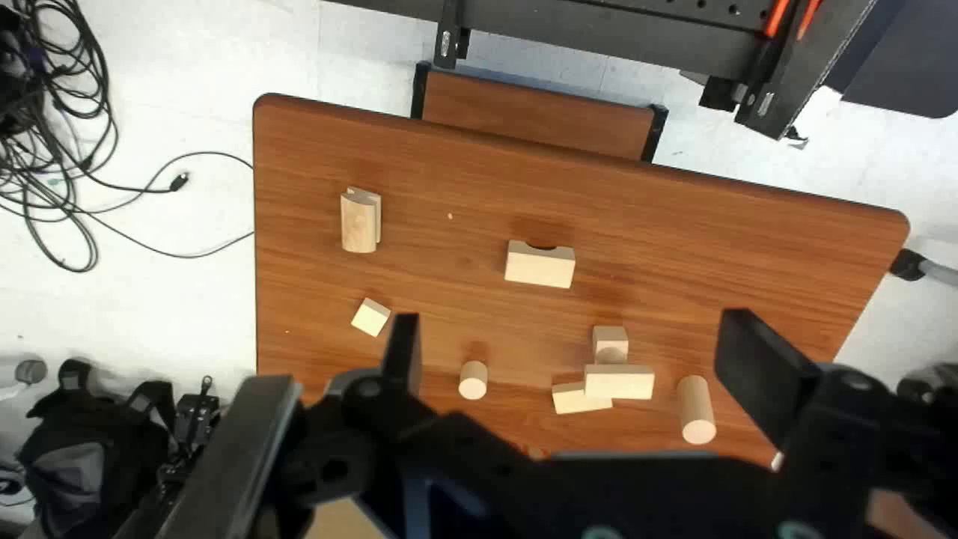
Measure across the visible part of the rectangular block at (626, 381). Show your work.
Actual size ≈ 6.2 cm
Opposite edges: (584, 380), (653, 382)
Apparent size = √((653 − 584)² + (382 − 380)²) = 69 px
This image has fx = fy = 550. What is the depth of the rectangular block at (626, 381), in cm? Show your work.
Distance from the camera = focal length × actual size / apparent size = 550 × 6.2 / 69 = 49.4 cm
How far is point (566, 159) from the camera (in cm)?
49.0
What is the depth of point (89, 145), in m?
1.41
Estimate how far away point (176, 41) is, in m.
1.27
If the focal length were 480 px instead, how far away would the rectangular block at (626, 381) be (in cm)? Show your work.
Distance from the camera = focal length × actual size / apparent size = 480 × 6.2 / 69 = 43.1 cm
